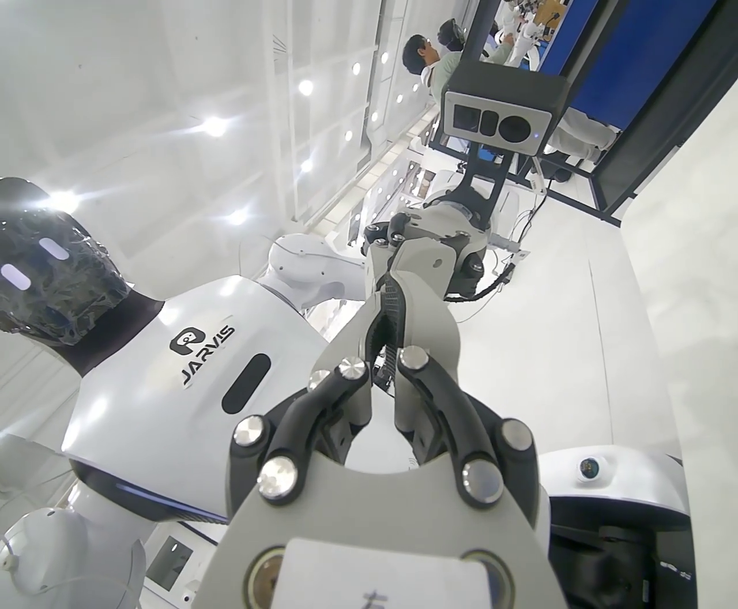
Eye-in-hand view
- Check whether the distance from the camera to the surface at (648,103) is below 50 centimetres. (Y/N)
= N.
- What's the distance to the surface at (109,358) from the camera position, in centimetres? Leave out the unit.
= 30
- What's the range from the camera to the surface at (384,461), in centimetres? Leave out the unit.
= 34
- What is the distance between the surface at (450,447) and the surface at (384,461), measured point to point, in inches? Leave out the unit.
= 13
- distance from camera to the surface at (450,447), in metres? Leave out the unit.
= 0.06
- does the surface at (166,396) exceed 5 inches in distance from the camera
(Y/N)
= Y.
